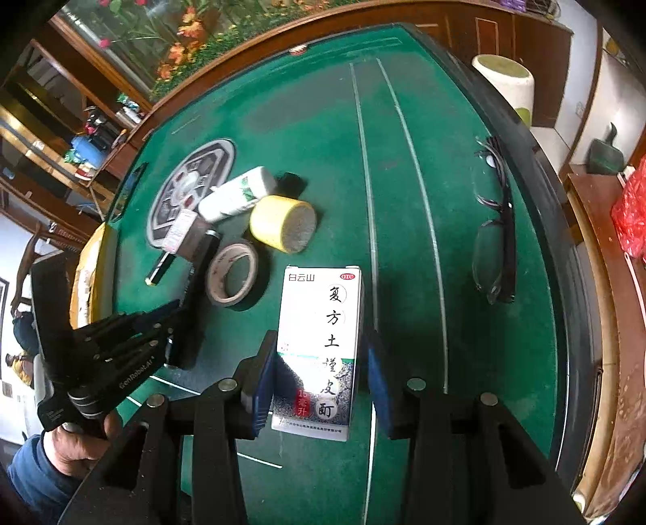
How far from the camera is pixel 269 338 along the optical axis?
0.104 m

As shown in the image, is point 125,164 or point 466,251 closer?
point 466,251

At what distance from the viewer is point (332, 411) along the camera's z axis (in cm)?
8.8

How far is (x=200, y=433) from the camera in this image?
0.165ft

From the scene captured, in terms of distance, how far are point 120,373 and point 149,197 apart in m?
0.381

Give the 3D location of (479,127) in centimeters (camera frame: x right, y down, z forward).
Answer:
(15.0, -13.8, 17.2)

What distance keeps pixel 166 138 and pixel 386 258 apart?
0.634m

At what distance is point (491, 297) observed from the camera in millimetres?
127

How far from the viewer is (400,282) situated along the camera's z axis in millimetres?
158

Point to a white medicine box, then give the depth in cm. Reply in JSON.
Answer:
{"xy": [318, 347], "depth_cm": 9.6}

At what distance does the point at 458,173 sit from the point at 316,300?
0.519 ft

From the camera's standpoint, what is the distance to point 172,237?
0.220m

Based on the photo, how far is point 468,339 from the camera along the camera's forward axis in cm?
12.8

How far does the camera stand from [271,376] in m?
0.092

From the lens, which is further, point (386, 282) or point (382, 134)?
point (382, 134)

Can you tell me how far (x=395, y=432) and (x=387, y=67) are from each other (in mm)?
398

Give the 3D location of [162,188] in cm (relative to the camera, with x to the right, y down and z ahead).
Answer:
(-28.0, -14.7, 35.2)

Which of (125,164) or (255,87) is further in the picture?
(125,164)
